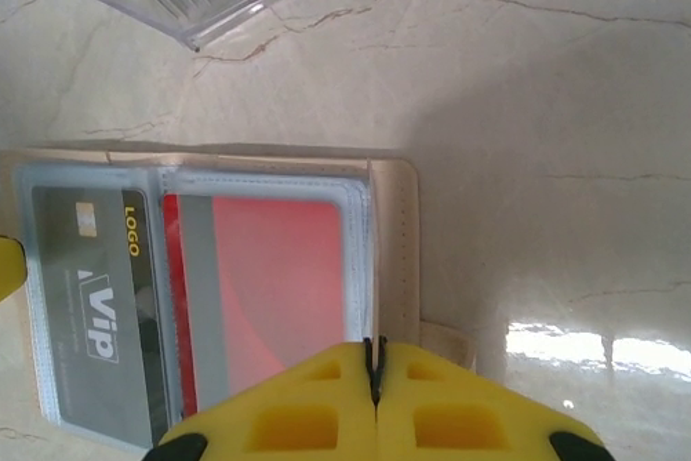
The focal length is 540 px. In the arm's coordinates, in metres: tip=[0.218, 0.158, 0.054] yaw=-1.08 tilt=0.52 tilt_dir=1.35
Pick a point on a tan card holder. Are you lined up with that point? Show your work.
Tan card holder: at (397, 251)
Where the gripper would land: (449, 289)
Error right in the picture ~ -0.013 m
Error up in the picture ~ 0.009 m
Picture right, in the arm's axes = (cos(yaw), sin(yaw)) = (cos(-1.08), sin(-1.08)) = (0.471, -0.882)
Picture up, in the arm's axes = (-sin(yaw), cos(yaw)) = (0.882, 0.471)
Move = error right * picture right + error up * picture up = -0.013 * (0.471, -0.882) + 0.009 * (0.882, 0.471) = (0.002, 0.016) m
Goal = tip + move = (0.218, 0.158) + (0.002, 0.016) = (0.220, 0.174) m
Length of the move = sqrt(0.002**2 + 0.016**2) = 0.016 m
Lined up (within 0.02 m)? 0.016 < 0.02, so yes
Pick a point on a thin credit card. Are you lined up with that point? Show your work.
Thin credit card: at (286, 286)
Where the gripper would land: (449, 289)
Error right in the picture ~ -0.043 m
Error up in the picture ~ -0.002 m
Picture right, in the arm's axes = (cos(yaw), sin(yaw)) = (cos(-1.08), sin(-1.08)) = (0.471, -0.882)
Picture up, in the arm's axes = (-sin(yaw), cos(yaw)) = (0.882, 0.471)
Move = error right * picture right + error up * picture up = -0.043 * (0.471, -0.882) + (-0.002) * (0.882, 0.471) = (-0.022, 0.037) m
Goal = tip + move = (0.218, 0.158) + (-0.022, 0.037) = (0.196, 0.195) m
Length of the move = sqrt((-0.022)**2 + 0.037**2) = 0.043 m
Lined up (within 0.02 m)? 0.043 >= 0.02, so no
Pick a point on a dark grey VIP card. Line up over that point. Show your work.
Dark grey VIP card: at (91, 307)
Where the gripper would land: (449, 289)
Error right in the picture ~ -0.118 m
Error up in the picture ~ -0.020 m
Picture right, in the arm's axes = (cos(yaw), sin(yaw)) = (cos(-1.08), sin(-1.08)) = (0.471, -0.882)
Picture up, in the arm's axes = (-sin(yaw), cos(yaw)) = (0.882, 0.471)
Move = error right * picture right + error up * picture up = -0.118 * (0.471, -0.882) + (-0.020) * (0.882, 0.471) = (-0.073, 0.095) m
Goal = tip + move = (0.218, 0.158) + (-0.073, 0.095) = (0.145, 0.253) m
Length of the move = sqrt((-0.073)**2 + 0.095**2) = 0.120 m
Lined up already (within 0.02 m)? 0.120 >= 0.02, so no
